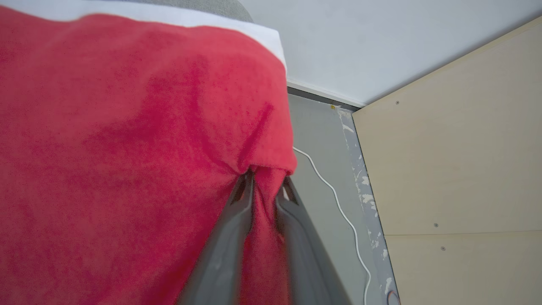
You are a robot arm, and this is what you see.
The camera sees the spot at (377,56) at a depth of 25.6 inches.
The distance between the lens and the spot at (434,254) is 28.1 inches.
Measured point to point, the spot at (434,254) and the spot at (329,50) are 30.9 inches apart.
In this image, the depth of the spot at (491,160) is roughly 23.5 inches.
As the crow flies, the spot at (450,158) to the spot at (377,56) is 16.9 inches.
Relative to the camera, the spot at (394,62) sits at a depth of 27.0 inches.
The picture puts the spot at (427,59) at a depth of 27.3 inches.
